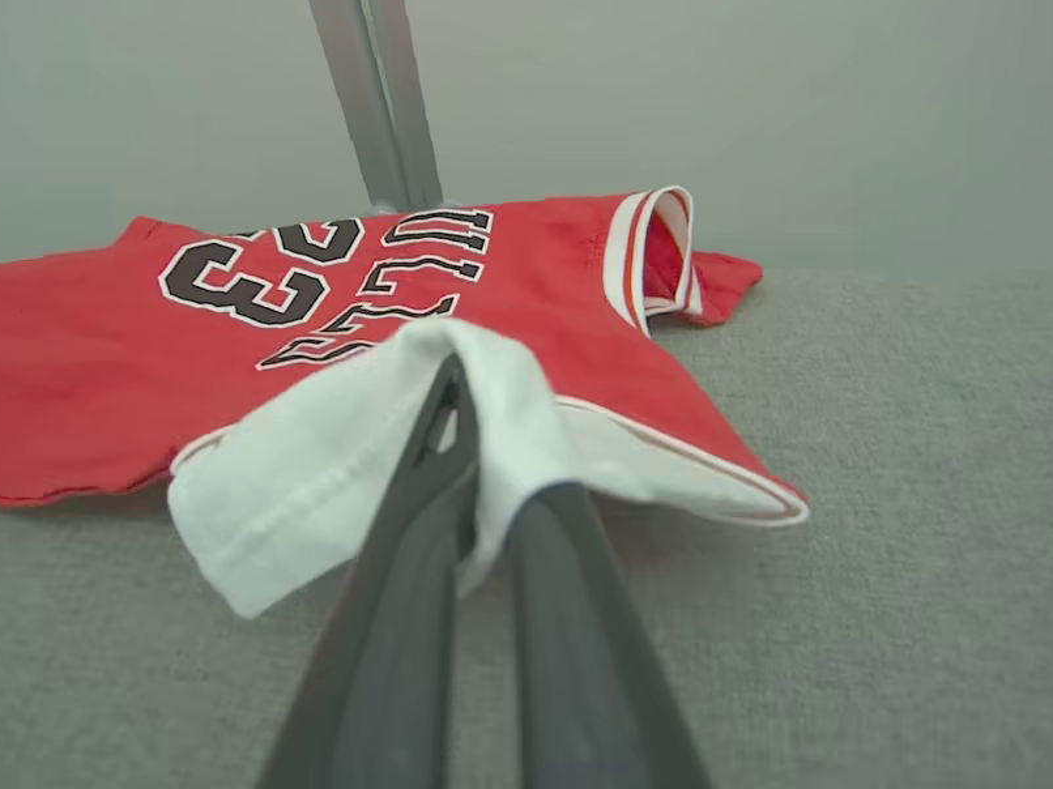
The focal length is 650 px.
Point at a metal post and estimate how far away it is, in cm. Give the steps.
Location: (357, 33)
Edges: (318, 34), (407, 16)
Size in the image = sqrt((407 - 318)^2 + (34 - 16)^2) = 91 px
Physical size: about 7.6 cm
Distance from the camera = focal length * physical size / size in the image = 650 * 7.6 / 91 = 54.3 cm
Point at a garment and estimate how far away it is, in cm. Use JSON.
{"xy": [18, 397], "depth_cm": 25.0}
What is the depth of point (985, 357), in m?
0.239
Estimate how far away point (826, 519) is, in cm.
19.7
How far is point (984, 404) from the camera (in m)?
0.223
